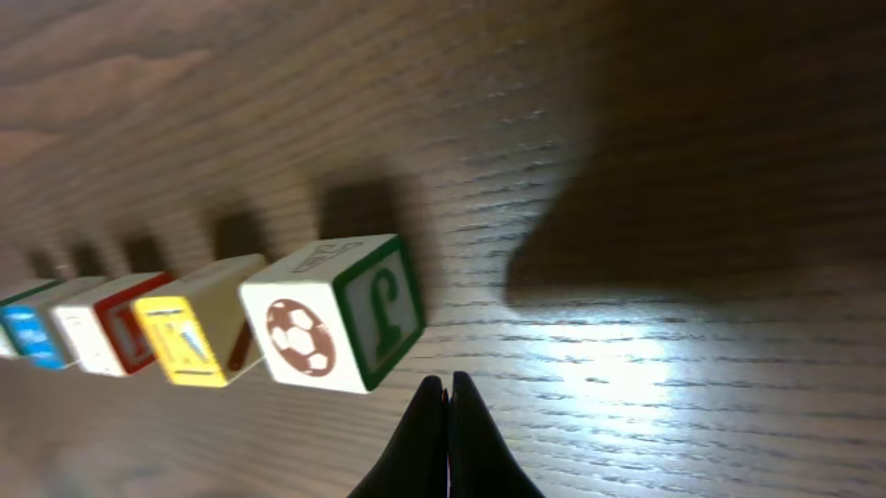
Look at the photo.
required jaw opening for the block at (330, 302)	4.2 cm
